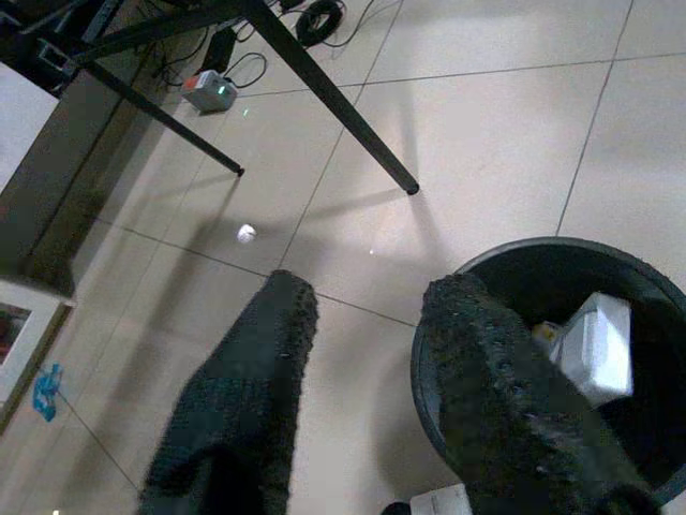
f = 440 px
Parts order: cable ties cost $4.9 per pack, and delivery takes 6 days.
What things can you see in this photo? A bin, white box, cables, dark metal legs, blue scrap, and gripper fingers.
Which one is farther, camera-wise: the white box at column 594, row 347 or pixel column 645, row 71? pixel column 645, row 71
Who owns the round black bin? The photo can't show that.
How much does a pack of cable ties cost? A pack of cable ties costs $4.9.
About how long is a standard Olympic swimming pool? An Olympic swimming pool is 50 metres long.
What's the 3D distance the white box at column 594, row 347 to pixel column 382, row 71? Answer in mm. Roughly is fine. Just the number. 846
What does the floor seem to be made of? Glossy tiles.
